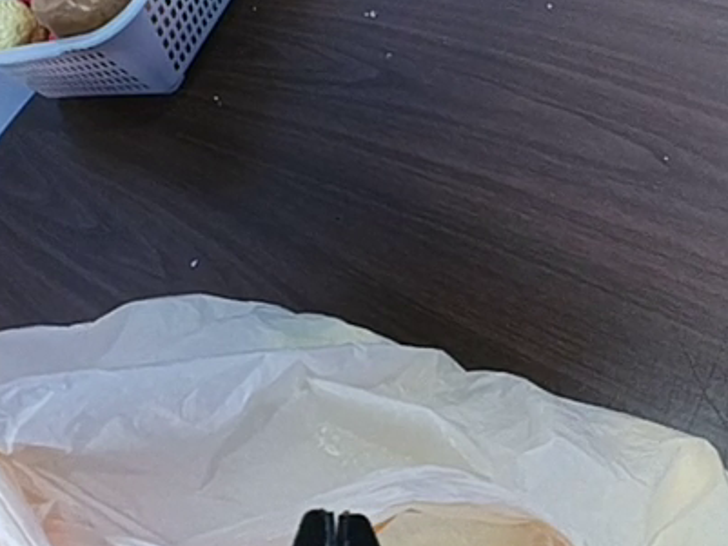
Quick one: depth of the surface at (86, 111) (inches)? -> 20.8 in
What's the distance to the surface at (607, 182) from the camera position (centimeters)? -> 32.1 cm
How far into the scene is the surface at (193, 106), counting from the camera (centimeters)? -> 47.2 cm
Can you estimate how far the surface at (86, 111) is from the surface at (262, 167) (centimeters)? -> 23.9 cm
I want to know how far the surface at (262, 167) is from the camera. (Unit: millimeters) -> 412 mm
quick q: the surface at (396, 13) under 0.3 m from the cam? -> no
